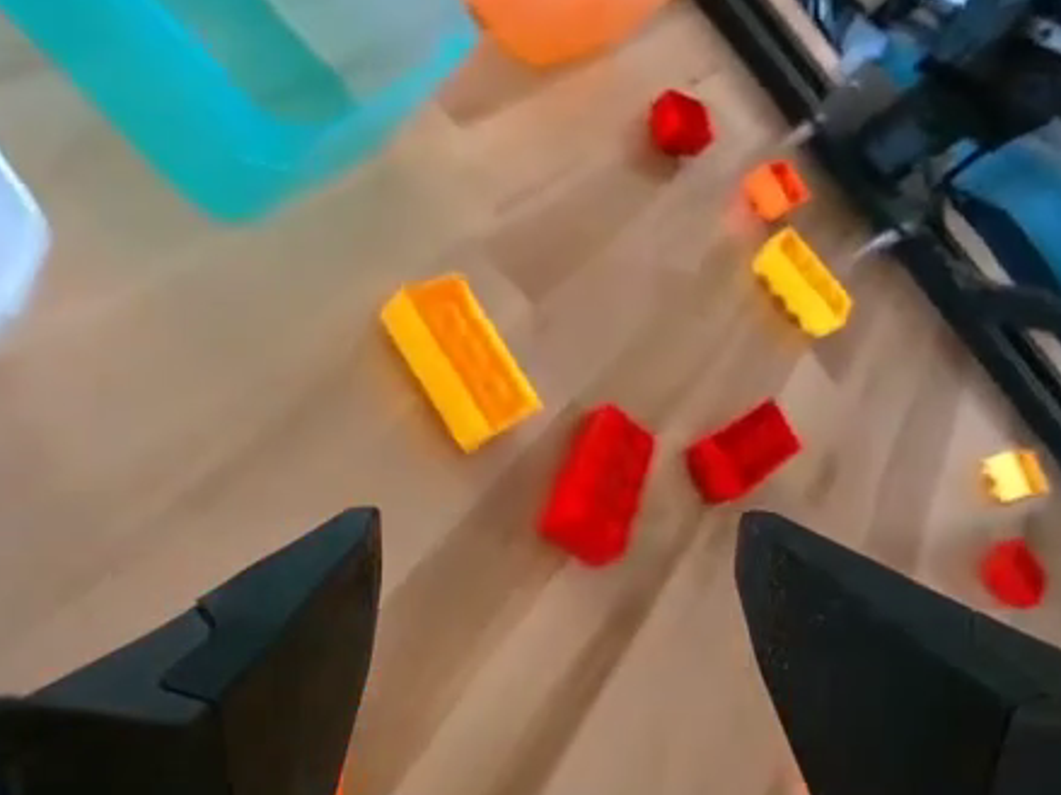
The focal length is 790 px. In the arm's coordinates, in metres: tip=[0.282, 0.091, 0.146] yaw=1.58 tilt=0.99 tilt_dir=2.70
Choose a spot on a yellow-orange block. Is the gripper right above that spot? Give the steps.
Yellow-orange block: at (445, 337)
Going straight down, the gripper lands at: (233, 703)
Error right in the picture ~ 0.054 m
Error up in the picture ~ 0.138 m
Picture right, in the arm's axes = (cos(yaw), sin(yaw)) = (cos(1.58), sin(1.58)) = (-0.009, 1.000)
Picture up, in the arm's axes = (-sin(yaw), cos(yaw)) = (-1.000, -0.009)
Move = error right * picture right + error up * picture up = 0.054 * (-0.009, 1.000) + 0.138 * (-1.000, -0.009) = (-0.138, 0.053) m
New position = tip + move = (0.282, 0.091) + (-0.138, 0.053) = (0.144, 0.144) m
Length of the move = sqrt((-0.138)**2 + 0.053**2) = 0.148 m
Lined up (within 0.02 m)? 0.148 >= 0.02, so no
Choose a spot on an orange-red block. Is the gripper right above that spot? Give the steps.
Orange-red block: at (598, 491)
Going straight down, the gripper lands at: (233, 703)
Error right in the picture ~ 0.127 m
Error up in the picture ~ 0.089 m
Picture right, in the arm's axes = (cos(yaw), sin(yaw)) = (cos(1.58), sin(1.58)) = (-0.009, 1.000)
Picture up, in the arm's axes = (-sin(yaw), cos(yaw)) = (-1.000, -0.009)
Move = error right * picture right + error up * picture up = 0.127 * (-0.009, 1.000) + 0.089 * (-1.000, -0.009) = (-0.090, 0.126) m
New position = tip + move = (0.282, 0.091) + (-0.090, 0.126) = (0.192, 0.217) m
Length of the move = sqrt((-0.090)**2 + 0.126**2) = 0.155 m
Lined up (within 0.02 m)? 0.155 >= 0.02, so no
